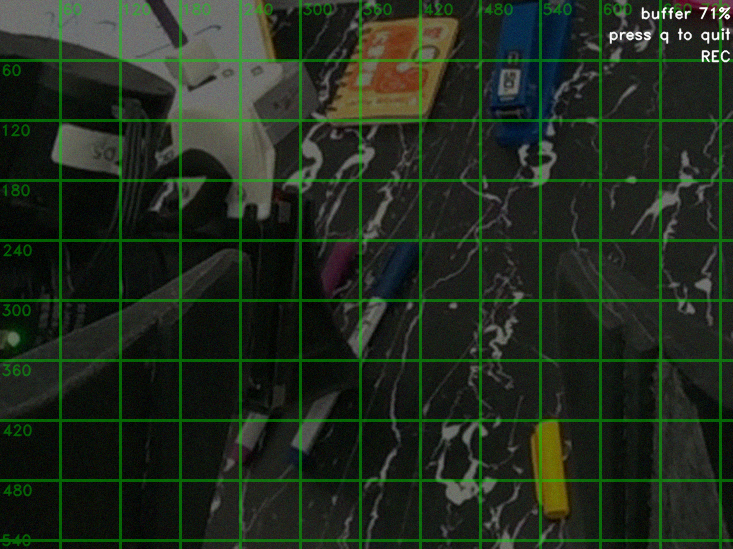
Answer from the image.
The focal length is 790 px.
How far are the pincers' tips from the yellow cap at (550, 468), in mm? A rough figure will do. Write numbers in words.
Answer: two hundred thirty-nine millimetres
